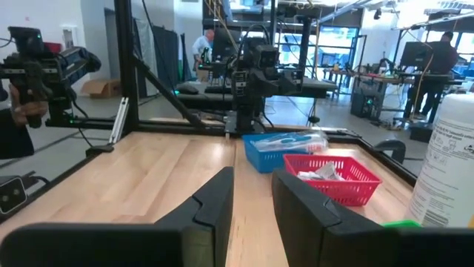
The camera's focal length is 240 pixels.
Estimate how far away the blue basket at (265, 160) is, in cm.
57.5
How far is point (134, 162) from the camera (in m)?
0.557
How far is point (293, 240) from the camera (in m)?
0.080
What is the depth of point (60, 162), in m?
0.584
